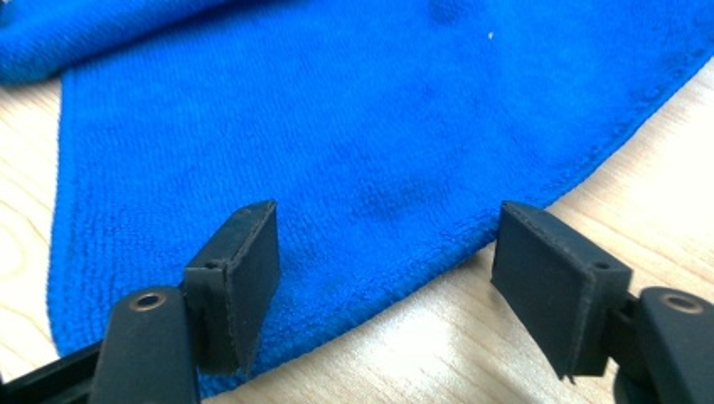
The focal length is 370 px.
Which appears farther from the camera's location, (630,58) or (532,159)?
(630,58)

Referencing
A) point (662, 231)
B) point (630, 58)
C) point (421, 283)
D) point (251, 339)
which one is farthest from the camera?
point (630, 58)

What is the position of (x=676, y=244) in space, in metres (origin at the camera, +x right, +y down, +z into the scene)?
(0.103, 0.014, 0.117)

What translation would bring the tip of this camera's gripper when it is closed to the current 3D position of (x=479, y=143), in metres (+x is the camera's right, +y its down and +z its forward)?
(0.029, -0.025, 0.002)

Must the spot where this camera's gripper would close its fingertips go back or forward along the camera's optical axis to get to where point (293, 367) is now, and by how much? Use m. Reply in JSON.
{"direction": "back", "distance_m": 0.024}

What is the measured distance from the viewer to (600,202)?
0.405ft

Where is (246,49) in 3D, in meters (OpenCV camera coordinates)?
(-0.042, -0.058, 0.139)

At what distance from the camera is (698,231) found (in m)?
0.12

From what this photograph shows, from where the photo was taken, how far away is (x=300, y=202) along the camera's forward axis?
0.10m

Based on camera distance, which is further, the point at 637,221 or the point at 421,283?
the point at 637,221

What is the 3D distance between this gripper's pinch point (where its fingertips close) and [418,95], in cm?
4.7

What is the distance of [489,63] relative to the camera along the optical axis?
5.38 inches

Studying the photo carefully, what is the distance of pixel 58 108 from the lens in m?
0.13

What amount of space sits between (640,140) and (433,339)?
4.27 inches

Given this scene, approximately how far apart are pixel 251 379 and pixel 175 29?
0.13 meters

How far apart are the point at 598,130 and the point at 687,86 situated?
0.07m

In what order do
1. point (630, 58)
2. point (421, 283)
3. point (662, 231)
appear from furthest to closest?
point (630, 58)
point (662, 231)
point (421, 283)

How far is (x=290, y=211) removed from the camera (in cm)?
10.0

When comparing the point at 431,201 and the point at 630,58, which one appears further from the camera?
the point at 630,58

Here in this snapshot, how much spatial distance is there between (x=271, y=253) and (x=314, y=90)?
6.7cm

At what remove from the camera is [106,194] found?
0.329ft

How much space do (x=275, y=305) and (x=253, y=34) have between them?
0.358 ft

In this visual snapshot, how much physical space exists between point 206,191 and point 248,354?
0.05 m

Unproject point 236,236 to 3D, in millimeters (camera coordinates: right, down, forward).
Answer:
(-24, 7, 73)

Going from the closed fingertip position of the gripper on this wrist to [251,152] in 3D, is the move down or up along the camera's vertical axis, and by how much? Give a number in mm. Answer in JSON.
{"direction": "up", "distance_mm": 21}

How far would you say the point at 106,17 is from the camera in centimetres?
12.7

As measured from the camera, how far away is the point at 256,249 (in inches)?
2.97
